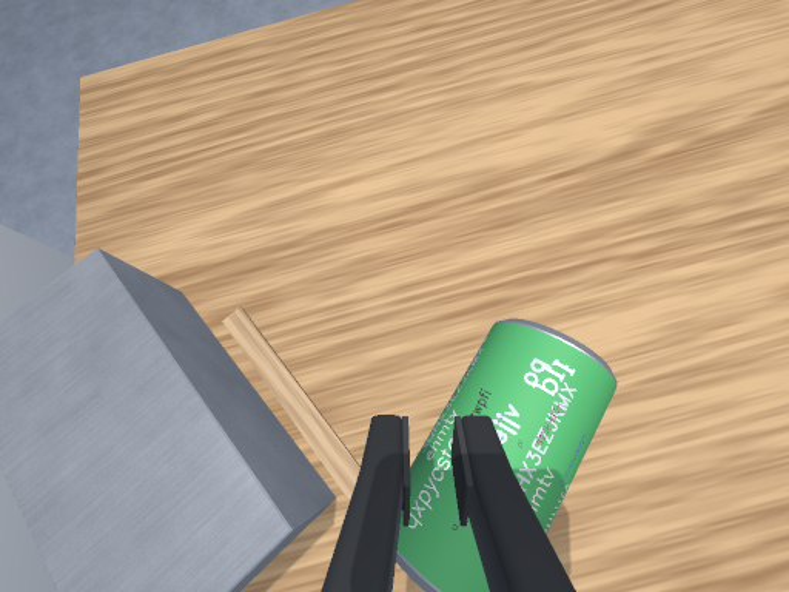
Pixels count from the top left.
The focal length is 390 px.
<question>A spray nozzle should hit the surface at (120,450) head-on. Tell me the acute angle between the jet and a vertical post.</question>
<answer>Around 0 degrees.</answer>
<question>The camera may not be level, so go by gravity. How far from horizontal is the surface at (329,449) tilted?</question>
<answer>Around 0 degrees.</answer>
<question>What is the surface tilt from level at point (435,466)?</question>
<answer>Around 48 degrees.</answer>
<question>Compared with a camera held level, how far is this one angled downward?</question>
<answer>Around 71 degrees.</answer>
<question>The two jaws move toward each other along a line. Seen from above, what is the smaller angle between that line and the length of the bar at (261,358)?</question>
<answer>Around 49 degrees.</answer>
